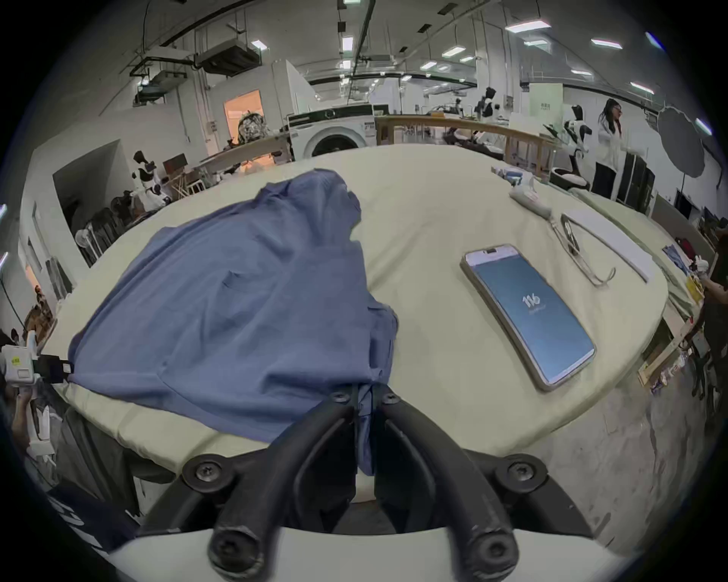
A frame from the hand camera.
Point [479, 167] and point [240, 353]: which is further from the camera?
point [479, 167]
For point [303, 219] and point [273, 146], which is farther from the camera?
point [273, 146]
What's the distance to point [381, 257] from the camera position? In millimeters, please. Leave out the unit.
232
